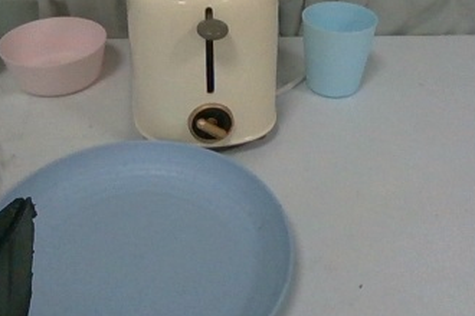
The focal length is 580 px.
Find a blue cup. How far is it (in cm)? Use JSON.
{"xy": [333, 33], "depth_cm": 57.5}
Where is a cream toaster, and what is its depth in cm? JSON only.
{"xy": [202, 23], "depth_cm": 45.4}
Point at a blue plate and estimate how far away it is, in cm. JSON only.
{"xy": [163, 244], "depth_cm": 43.3}
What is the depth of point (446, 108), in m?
0.597
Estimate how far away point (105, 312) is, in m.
0.381
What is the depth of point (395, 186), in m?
0.496
